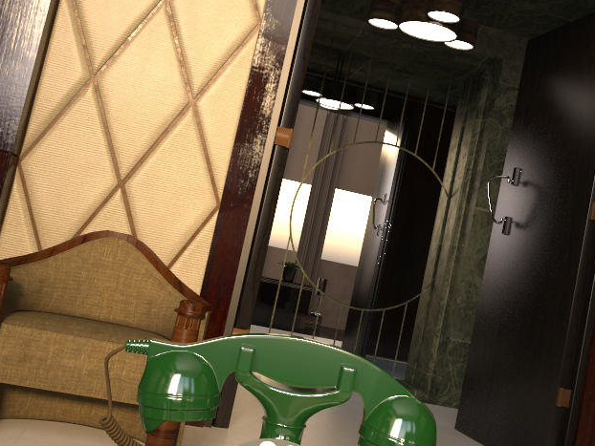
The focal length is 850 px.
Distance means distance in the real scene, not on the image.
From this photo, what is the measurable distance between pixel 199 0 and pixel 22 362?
120 centimetres

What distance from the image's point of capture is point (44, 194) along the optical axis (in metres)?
2.55

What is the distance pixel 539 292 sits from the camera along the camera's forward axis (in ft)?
10.6

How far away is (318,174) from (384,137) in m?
0.43

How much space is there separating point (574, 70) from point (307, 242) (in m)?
1.82

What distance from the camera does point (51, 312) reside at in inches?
94.4

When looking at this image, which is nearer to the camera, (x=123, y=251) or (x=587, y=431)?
(x=123, y=251)

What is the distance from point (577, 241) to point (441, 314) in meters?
1.56

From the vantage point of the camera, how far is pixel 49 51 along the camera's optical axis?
256 centimetres

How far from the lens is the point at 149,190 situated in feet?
8.54

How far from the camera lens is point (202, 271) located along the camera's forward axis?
2.63 metres

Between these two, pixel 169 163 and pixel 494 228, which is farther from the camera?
pixel 494 228

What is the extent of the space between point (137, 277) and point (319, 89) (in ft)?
8.01

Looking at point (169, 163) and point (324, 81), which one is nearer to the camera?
point (169, 163)

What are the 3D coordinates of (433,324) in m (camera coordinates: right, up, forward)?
(0.74, -0.55, 4.56)

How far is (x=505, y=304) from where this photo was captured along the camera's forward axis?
3.48 m

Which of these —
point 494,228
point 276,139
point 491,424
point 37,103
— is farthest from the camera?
point 494,228

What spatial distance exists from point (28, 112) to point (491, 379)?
2.07 metres

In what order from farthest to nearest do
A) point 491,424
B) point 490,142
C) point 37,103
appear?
point 490,142 > point 491,424 > point 37,103

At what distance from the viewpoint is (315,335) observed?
4.62m

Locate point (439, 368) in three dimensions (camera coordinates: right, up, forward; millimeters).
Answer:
(746, -762, 4440)

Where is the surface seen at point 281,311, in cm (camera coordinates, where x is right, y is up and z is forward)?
(-8, -47, 459)

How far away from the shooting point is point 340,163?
15.3 ft
